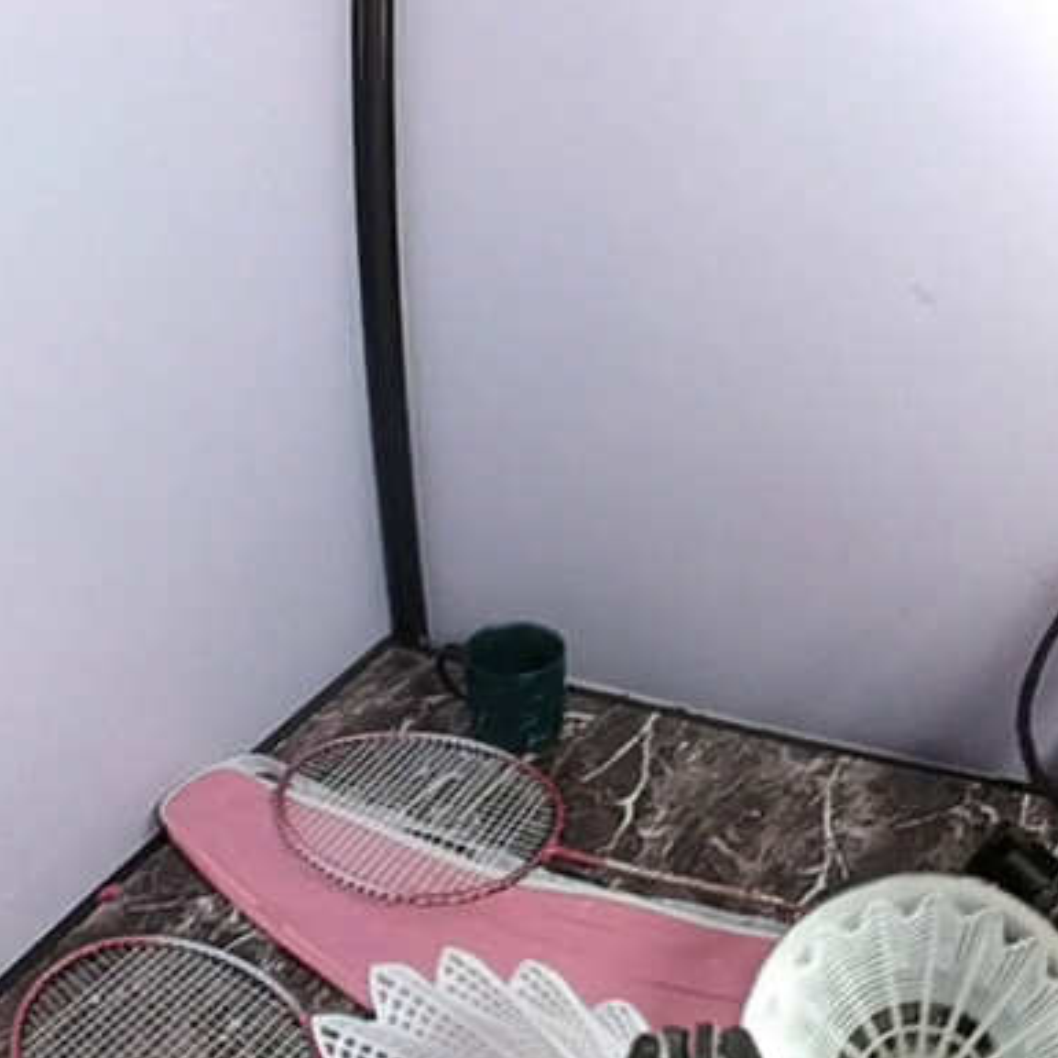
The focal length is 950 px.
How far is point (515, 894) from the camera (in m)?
0.650
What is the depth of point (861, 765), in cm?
80.1
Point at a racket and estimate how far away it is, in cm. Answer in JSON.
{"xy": [155, 1042], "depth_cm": 49.9}
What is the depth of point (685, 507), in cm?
86.3
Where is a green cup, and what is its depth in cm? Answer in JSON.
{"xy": [515, 660], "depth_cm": 83.9}
